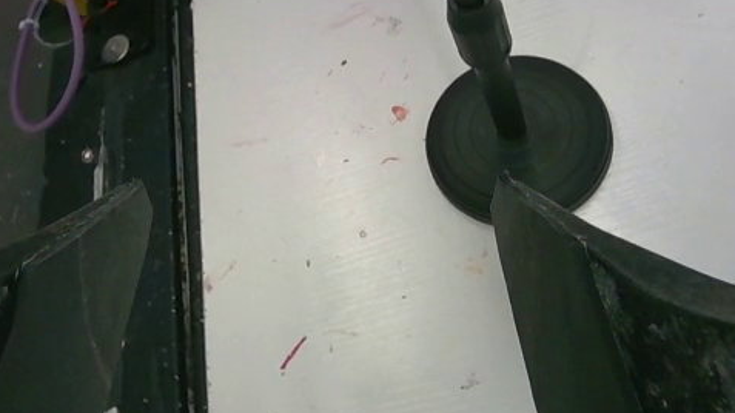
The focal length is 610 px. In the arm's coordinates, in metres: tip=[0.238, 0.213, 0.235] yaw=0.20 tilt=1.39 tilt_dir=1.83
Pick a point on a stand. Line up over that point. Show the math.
Stand: at (523, 117)
Spot straight below the gripper: (469, 338)
Offset right in the image ≈ 0.048 m
Offset up in the image ≈ 0.112 m
Image right, in the arm's axes = (cos(yaw), sin(yaw)) = (cos(0.20), sin(0.20)) = (0.980, 0.199)
Image up, in the arm's axes = (-sin(yaw), cos(yaw)) = (-0.199, 0.980)
Move = offset right · image right + offset up · image up = 0.048 · (0.980, 0.199) + 0.112 · (-0.199, 0.980) = (0.025, 0.119) m
Target = tip + move = (0.238, 0.213) + (0.025, 0.119) = (0.263, 0.332) m
Length of the move = √(0.025² + 0.119²) = 0.122 m
Lined up already (within 0.02 m)? 0.122 ≥ 0.02, so no
